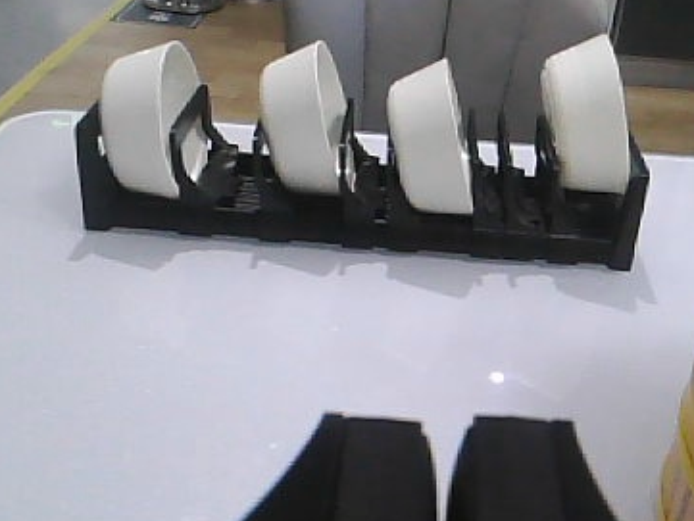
**Question:** depth check: the spot at pixel 20,162 vs the spot at pixel 208,485, which is farther
**Answer:** The spot at pixel 20,162.

**Question:** depth check: the spot at pixel 154,97 vs the spot at pixel 202,462, which is farther
**Answer:** The spot at pixel 154,97.

**Question:** Camera-to-spot at pixel 152,66 range? Report lengths in metres.
**Answer:** 0.683 metres.

**Question:** Along the viewing direction, how far away is the spot at pixel 395,147? Report lengths in metres.
**Answer:** 0.670 metres.

**Question:** What's the distance between the spot at pixel 202,462 and the spot at pixel 20,162? Report lengths in metres.
**Answer:** 0.399 metres.

**Question:** How far is the spot at pixel 575,237 from where the picture was taken? Report lengths in metres.
**Answer:** 0.681 metres.

**Question:** In the actual world, the spot at pixel 395,147 is how far from the spot at pixel 154,97? Report lengths in metres.
**Answer:** 0.168 metres.

